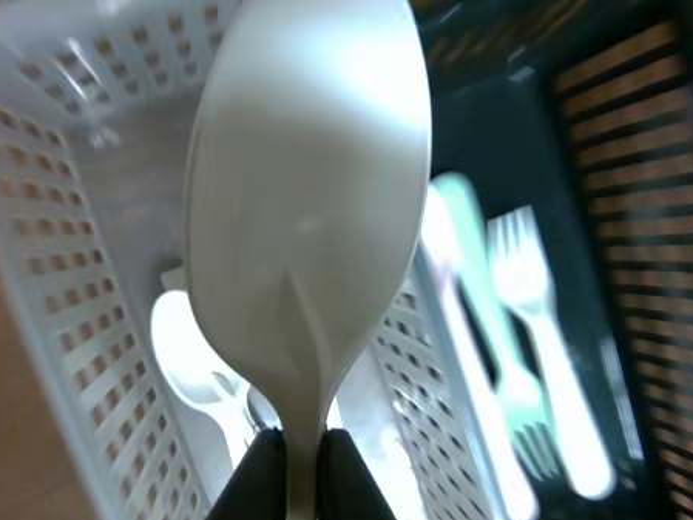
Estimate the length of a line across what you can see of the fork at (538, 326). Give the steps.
Real span ≈ 16.1 cm
Edges: (504, 217), (592, 499)
Span in the image = √((592 − 504)² + (499 − 217)²) = 295 px
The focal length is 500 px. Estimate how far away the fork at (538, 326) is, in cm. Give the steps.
Depth = focal length × real span / span in the image = 500 × 16.1 / 295 = 27.3 cm
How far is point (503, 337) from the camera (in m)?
0.254
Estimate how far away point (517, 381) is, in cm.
25.7
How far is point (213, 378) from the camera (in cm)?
23.5
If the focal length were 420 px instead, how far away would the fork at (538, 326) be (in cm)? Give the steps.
Depth = focal length × real span / span in the image = 420 × 16.1 / 295 = 22.9 cm
